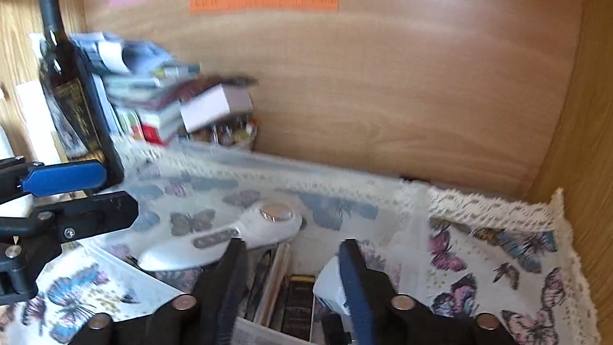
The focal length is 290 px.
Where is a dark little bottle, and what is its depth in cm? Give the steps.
Location: (299, 308)
Opposite edges: (282, 305), (313, 308)
Size in the image = sqrt((313 - 282)^2 + (308 - 305)^2) = 31 px
Real size ≈ 2.5 cm
Depth = focal length * real size / size in the image = 290 * 2.5 / 31 = 23.4 cm
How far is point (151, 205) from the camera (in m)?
0.315
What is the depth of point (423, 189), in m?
0.311
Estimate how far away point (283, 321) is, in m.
0.210
